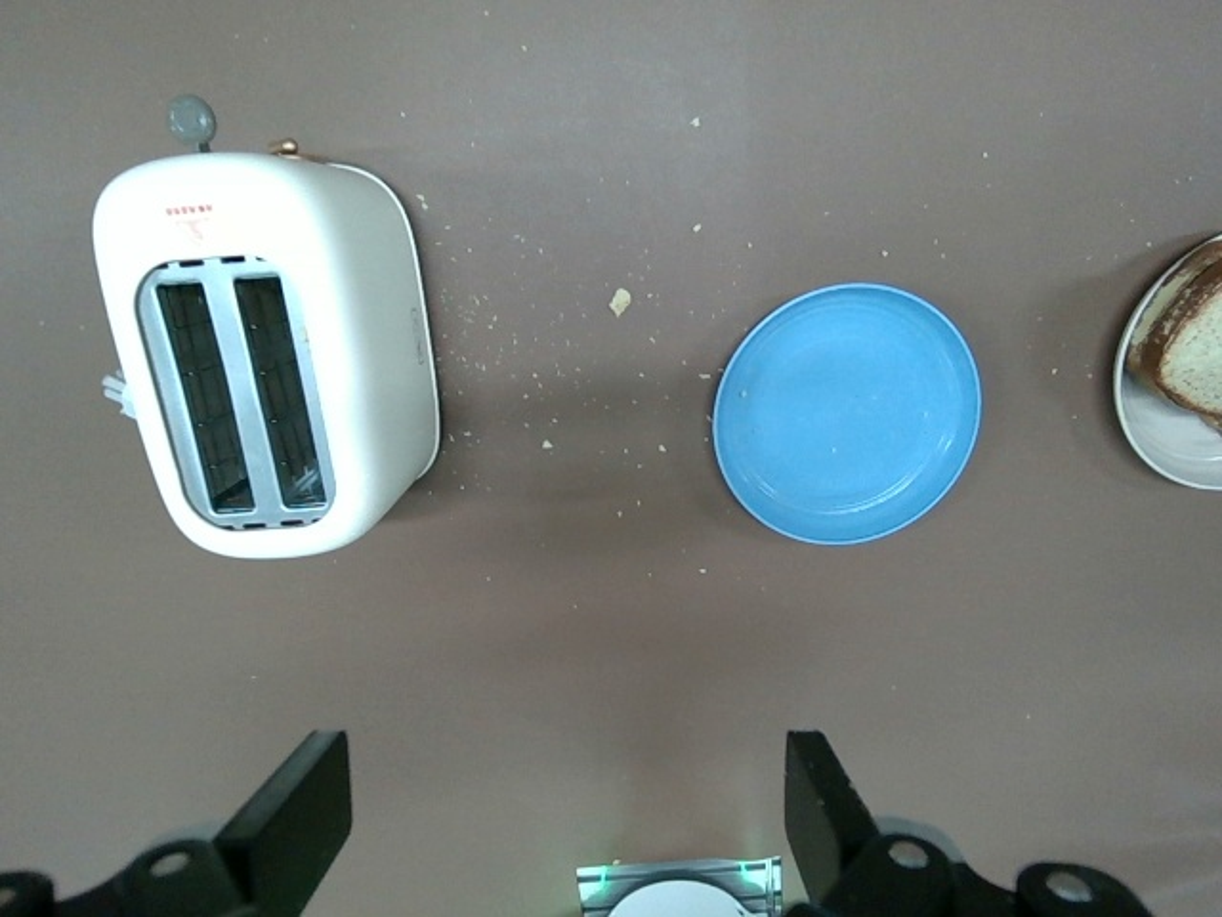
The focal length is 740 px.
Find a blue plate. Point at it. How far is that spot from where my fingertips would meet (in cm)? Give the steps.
Where the fingertips would meet: at (571, 746), depth ≈ 16.4 cm
Blue plate: at (846, 411), depth ≈ 56.3 cm
Ahead = object depth - fingertip depth = 56.3 - 16.4 = 39.9 cm
Right of the fingertips ≈ 18.5 cm
Down from the fingertips ≈ -10.4 cm
Distance = √(ahead² + right² + down²) = √(39.9² + 18.5² + (-10.4)²) = 45.2 cm
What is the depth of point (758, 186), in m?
0.52
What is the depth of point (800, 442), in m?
0.57
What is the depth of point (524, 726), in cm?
65.6
